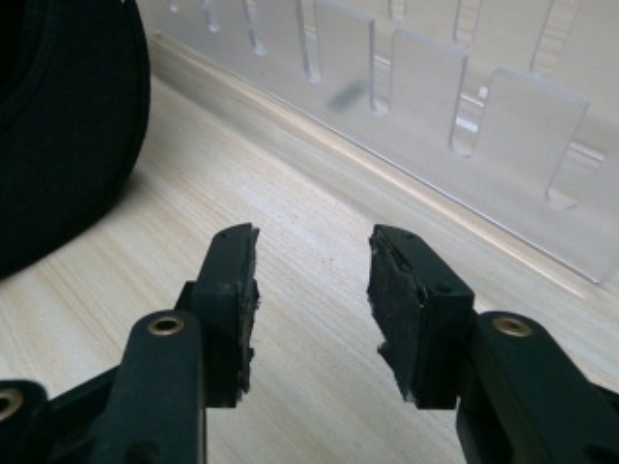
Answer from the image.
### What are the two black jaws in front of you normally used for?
Gripping and holding objects

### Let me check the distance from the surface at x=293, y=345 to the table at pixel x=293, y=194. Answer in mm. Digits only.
73

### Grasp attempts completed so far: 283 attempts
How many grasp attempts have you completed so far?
I have completed 283 grasp attempts so far.

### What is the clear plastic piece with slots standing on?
The light wood-grain surface

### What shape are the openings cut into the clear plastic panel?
They are long, narrow slots with rounded ends.

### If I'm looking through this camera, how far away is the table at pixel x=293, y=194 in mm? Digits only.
198

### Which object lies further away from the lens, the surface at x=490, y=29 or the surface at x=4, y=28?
surface at x=490, y=29

